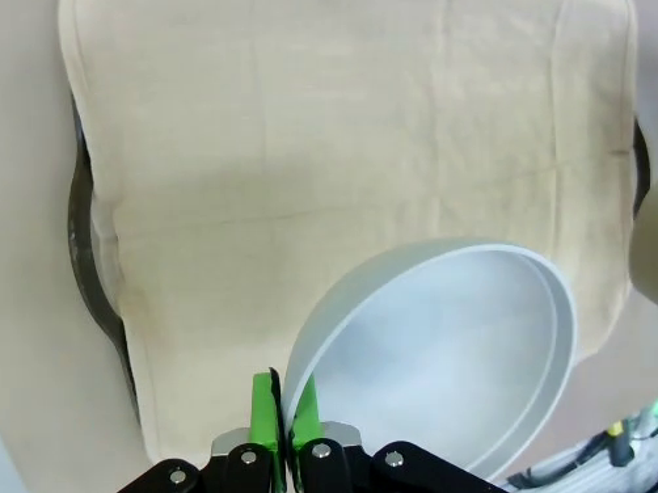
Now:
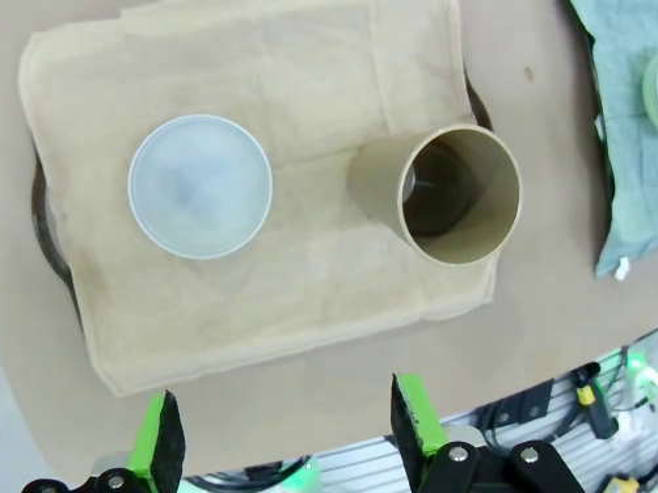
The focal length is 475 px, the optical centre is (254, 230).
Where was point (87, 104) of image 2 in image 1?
[172, 65]
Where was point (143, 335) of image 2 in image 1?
[219, 405]
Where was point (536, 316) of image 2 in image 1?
[615, 363]
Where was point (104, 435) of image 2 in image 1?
out of view
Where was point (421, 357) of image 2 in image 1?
hidden
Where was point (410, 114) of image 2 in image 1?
[574, 142]
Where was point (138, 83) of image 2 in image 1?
[259, 43]
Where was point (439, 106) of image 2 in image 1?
[600, 137]
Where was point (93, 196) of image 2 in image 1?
[167, 212]
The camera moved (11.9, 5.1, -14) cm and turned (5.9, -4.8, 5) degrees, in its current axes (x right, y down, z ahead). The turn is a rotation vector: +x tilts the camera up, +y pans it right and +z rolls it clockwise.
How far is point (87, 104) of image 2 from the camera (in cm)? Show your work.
Same point in image 1: (172, 65)
Lens distortion: too large to triangulate
Depth ≈ 39.5 cm
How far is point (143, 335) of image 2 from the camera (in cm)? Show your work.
Same point in image 1: (219, 405)
Lens distortion: too large to triangulate
Depth ≈ 43.6 cm
